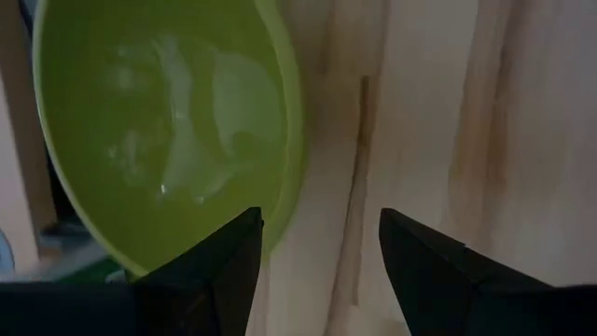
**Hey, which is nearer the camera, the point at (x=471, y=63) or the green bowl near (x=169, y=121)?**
The point at (x=471, y=63)

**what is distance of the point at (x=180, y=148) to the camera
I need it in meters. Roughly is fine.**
0.22 m

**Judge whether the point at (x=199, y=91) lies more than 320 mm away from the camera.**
No

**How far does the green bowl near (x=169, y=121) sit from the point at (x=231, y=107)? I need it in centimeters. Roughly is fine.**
5 cm

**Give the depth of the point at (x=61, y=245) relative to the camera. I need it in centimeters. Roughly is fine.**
31 cm

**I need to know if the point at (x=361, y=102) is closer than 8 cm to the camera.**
No

